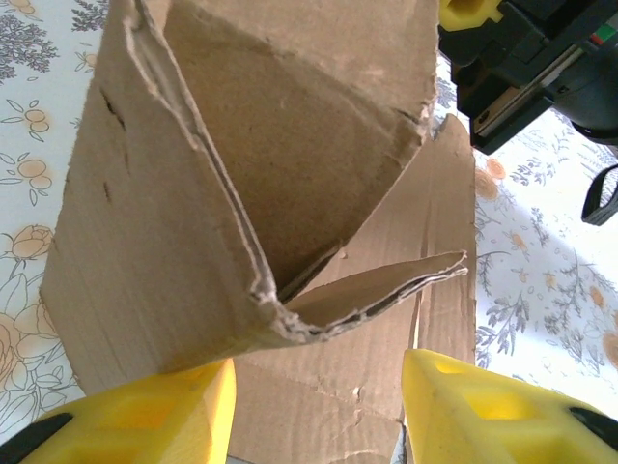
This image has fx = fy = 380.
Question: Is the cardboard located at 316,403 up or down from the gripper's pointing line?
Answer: down

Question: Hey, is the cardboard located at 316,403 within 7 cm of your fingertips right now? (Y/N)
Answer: N

